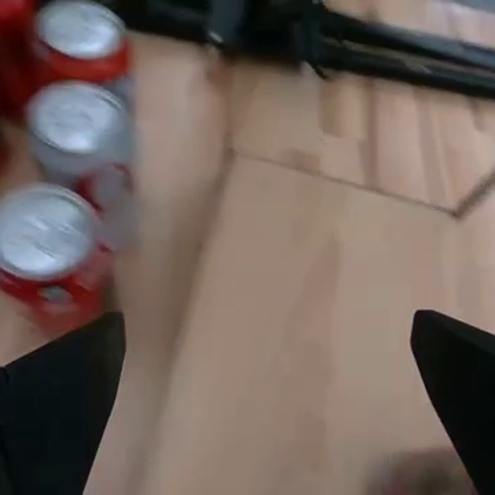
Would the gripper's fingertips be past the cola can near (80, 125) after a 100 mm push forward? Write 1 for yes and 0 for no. 0
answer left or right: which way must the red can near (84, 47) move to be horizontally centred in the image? Right.
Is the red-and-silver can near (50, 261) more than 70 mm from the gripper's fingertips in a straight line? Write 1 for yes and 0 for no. 1
